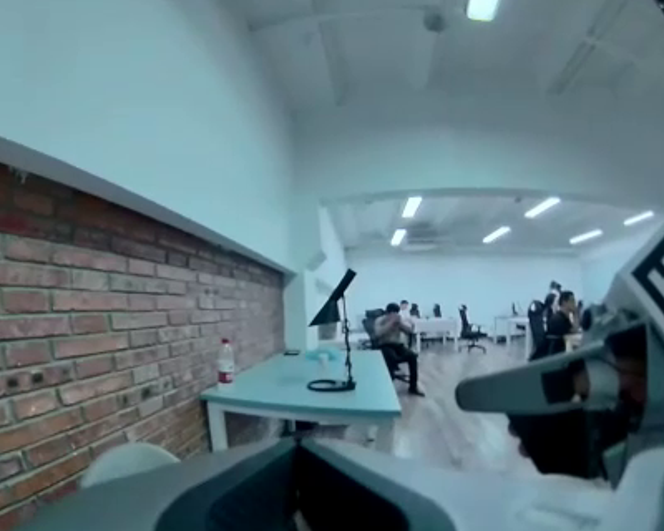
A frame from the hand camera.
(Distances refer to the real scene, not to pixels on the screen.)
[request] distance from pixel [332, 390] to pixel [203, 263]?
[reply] Close to 810 mm.
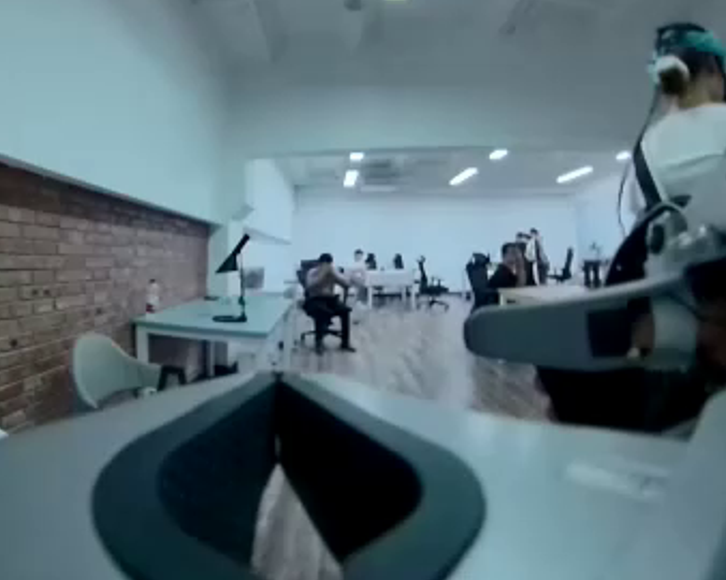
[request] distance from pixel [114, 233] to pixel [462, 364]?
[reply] Close to 3461 mm.
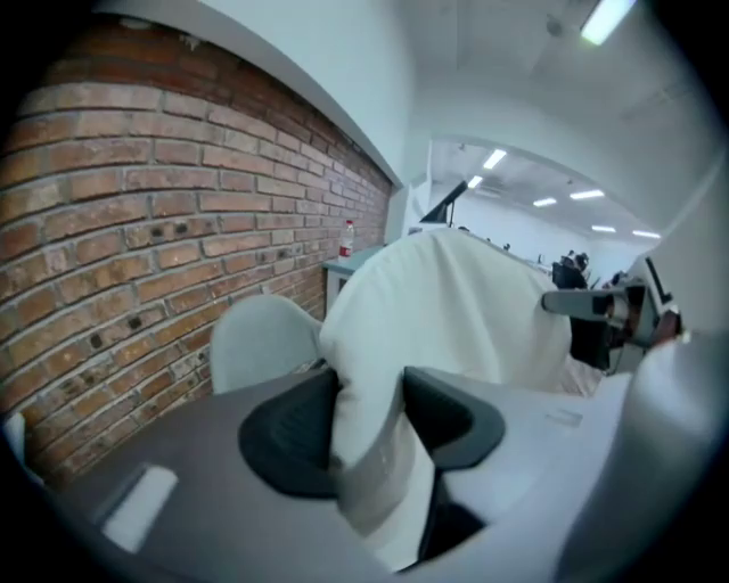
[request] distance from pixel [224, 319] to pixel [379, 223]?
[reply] Close to 1615 mm.
